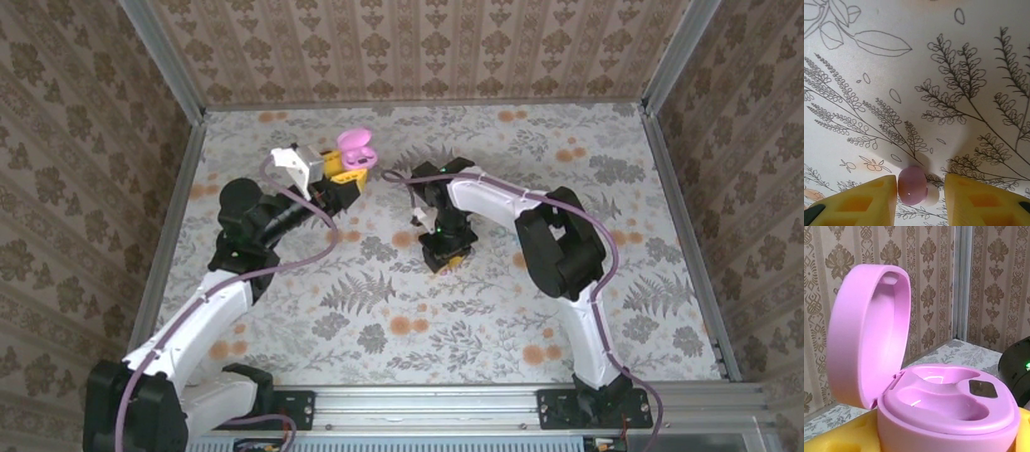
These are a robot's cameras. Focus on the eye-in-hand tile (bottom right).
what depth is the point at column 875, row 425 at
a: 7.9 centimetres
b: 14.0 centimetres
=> a
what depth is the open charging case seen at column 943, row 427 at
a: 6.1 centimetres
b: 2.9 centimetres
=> a
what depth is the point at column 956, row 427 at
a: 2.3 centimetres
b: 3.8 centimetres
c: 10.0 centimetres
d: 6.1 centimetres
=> d
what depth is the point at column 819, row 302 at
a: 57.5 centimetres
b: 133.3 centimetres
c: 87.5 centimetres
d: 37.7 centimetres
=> a
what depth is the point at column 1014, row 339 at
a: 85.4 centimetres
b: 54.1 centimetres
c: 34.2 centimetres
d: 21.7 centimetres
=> a
